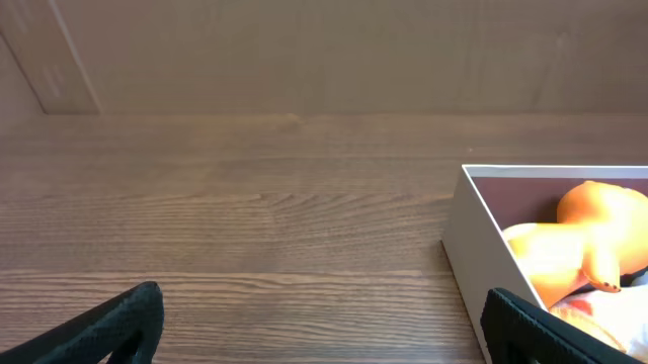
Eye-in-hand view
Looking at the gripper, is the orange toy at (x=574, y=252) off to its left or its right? It's right for the orange toy at (x=574, y=252).
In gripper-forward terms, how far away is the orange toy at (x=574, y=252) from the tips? 109 millimeters forward.
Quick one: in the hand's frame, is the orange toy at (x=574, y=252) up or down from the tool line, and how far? The gripper should go 69 millimeters down.
